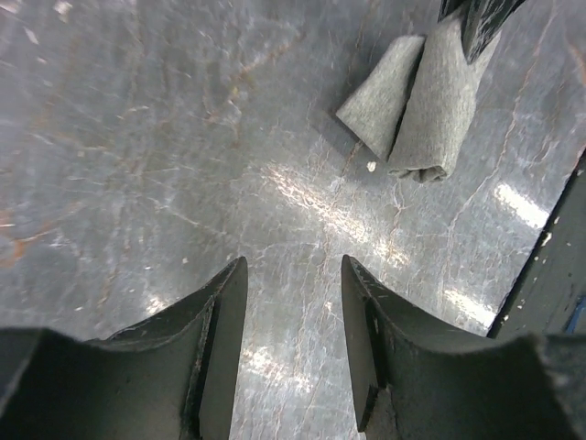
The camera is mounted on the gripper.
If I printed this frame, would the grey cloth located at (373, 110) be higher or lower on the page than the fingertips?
In the frame, the grey cloth located at (373, 110) appears higher than the fingertips.
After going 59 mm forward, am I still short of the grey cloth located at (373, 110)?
yes
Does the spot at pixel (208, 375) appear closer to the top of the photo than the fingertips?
No.
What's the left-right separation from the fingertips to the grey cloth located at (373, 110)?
About 46 mm to the right.
